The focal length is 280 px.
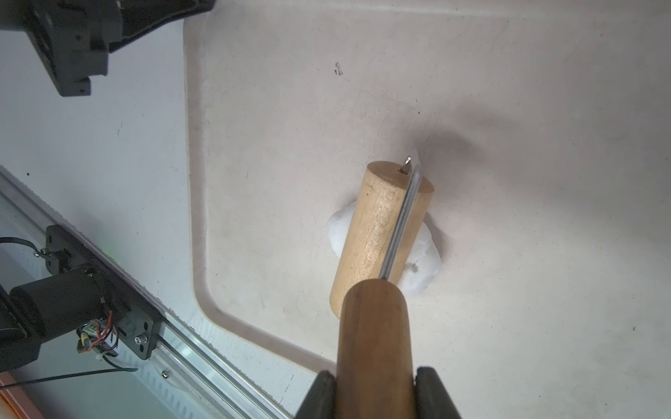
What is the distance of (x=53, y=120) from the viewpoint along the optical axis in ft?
1.122

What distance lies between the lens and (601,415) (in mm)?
164

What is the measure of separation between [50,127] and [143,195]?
0.528 feet

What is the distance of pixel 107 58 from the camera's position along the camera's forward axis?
191mm

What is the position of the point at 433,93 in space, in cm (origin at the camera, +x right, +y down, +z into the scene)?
(6.0, -6.5, 16.7)

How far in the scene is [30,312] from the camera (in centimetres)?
31.8

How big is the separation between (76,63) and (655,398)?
390 millimetres

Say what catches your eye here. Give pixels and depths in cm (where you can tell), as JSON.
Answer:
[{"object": "steel wire yoke", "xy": [399, 221]}, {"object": "wooden roller", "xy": [372, 235], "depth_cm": 15.2}, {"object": "beige board", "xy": [545, 131], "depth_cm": 14.8}]

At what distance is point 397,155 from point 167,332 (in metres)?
0.326

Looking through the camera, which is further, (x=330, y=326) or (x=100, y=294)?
(x=100, y=294)

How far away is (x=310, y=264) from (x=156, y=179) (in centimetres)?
18.1

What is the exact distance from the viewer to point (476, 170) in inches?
6.48

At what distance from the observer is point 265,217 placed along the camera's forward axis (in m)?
0.238

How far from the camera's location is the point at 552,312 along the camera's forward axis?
0.539 feet

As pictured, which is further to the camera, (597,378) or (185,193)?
(185,193)

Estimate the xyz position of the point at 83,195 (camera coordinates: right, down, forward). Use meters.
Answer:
(-0.291, -0.014, 0.342)

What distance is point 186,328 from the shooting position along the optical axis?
0.316 m

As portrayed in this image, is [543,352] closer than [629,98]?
No
